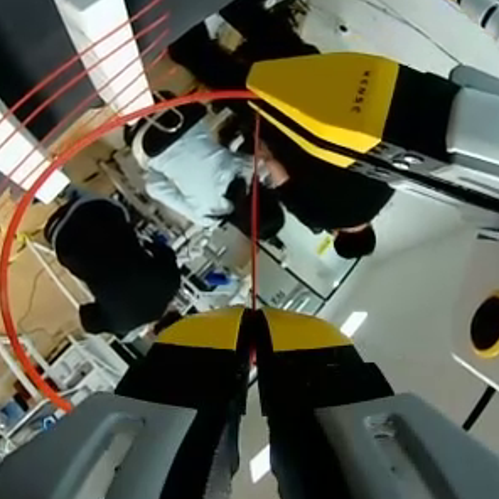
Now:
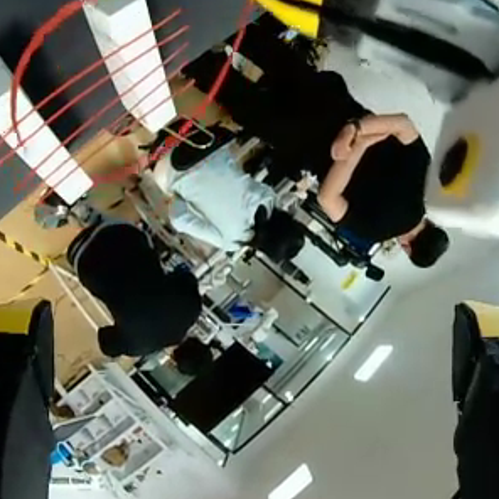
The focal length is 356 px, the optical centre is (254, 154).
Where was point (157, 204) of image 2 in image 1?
[132, 175]
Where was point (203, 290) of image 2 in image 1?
[181, 263]
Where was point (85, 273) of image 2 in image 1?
[63, 253]
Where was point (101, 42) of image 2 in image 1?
[75, 36]
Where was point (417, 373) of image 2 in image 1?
[391, 342]
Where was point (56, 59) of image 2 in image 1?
[26, 52]
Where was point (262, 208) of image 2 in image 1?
[238, 180]
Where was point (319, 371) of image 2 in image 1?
hidden
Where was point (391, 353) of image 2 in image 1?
[366, 319]
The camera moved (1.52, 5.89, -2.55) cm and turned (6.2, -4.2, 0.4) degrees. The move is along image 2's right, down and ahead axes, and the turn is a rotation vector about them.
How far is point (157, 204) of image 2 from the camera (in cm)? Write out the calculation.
In image 1: (132, 175)
Lens distortion: too large to triangulate
Depth by eye ≈ 241.1 cm
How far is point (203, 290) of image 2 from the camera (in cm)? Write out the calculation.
In image 1: (181, 263)
Lens distortion: too large to triangulate
Depth by eye ≈ 197.7 cm
